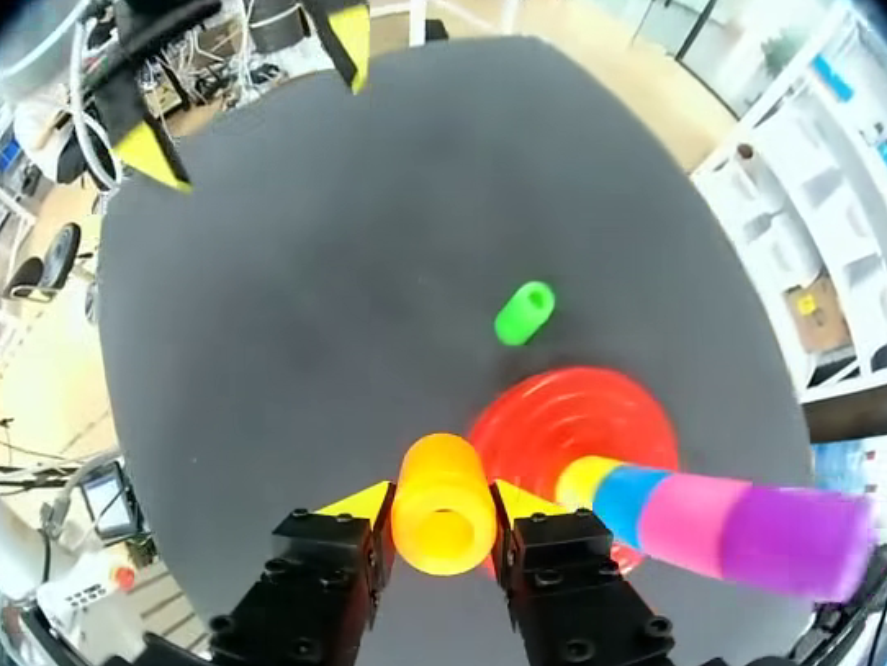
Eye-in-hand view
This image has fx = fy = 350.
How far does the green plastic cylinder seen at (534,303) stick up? Approx. 0.052 meters.
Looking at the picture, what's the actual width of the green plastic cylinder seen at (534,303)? Approx. 0.025 meters.
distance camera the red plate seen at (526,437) Approx. 0.212 meters.
